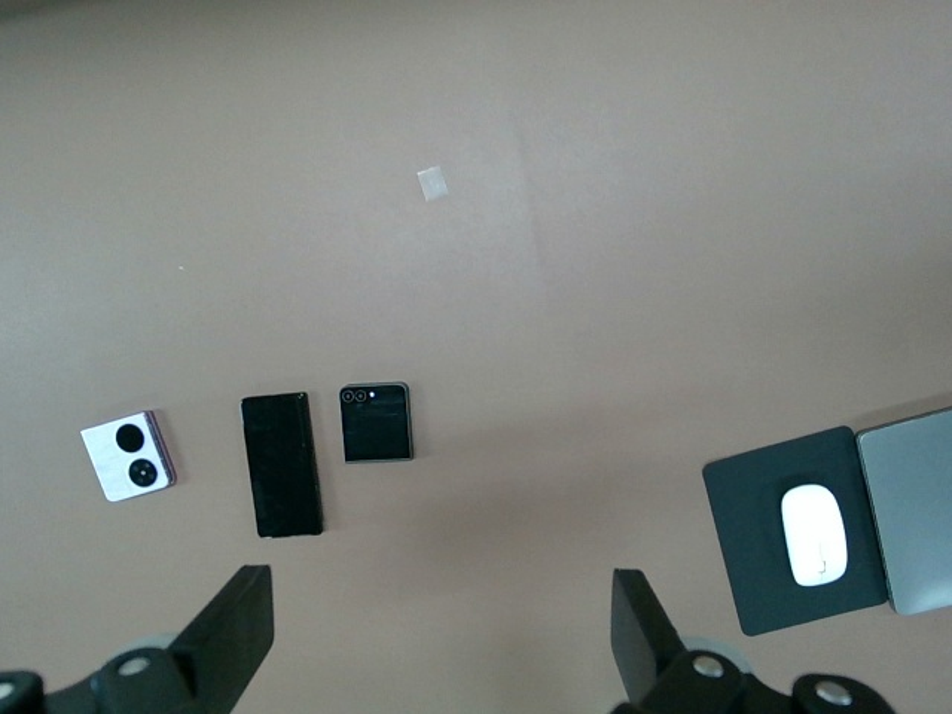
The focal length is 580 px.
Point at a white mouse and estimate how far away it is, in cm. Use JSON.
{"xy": [814, 531], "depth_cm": 60.5}
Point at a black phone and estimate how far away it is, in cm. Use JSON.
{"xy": [278, 439], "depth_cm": 61.8}
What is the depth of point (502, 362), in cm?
60.8
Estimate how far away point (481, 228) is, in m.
0.59
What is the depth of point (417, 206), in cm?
59.0
